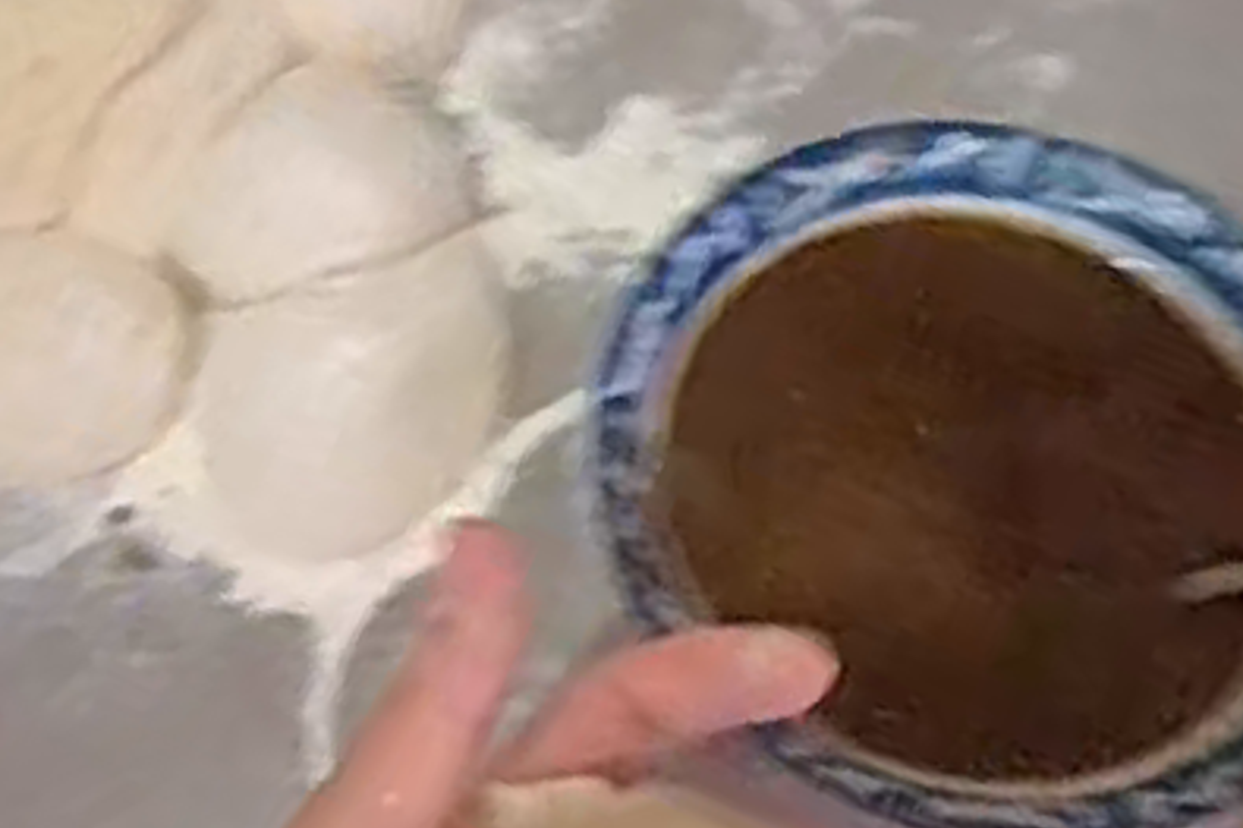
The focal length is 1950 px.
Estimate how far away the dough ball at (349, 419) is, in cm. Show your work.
Edges: (351, 273), (349, 562)
Physical size ~ 7.2 cm
Apparent size = sqrt((351 - 349)**2 + (562 - 273)**2) = 289 px
Depth = focal length * physical size / apparent size = 1950 * 7.2 / 289 = 48.6 cm
